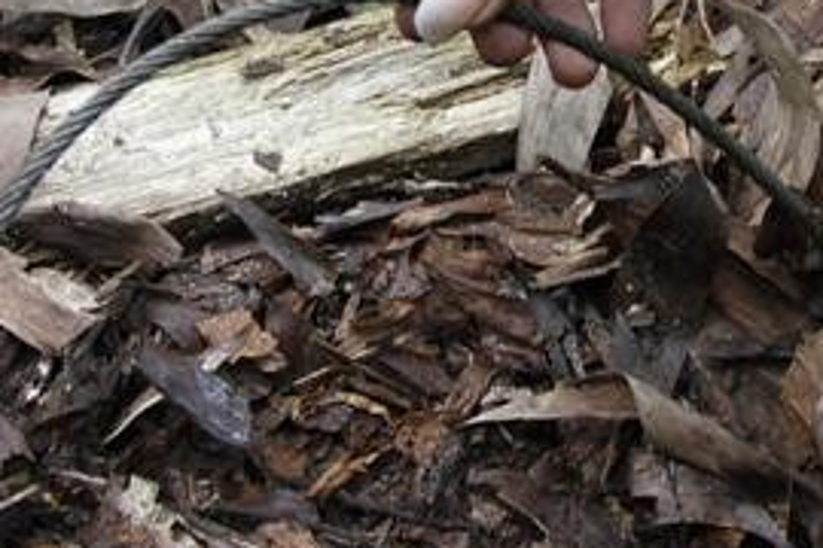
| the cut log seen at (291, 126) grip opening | 51 mm |
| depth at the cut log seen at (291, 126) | 957 mm |
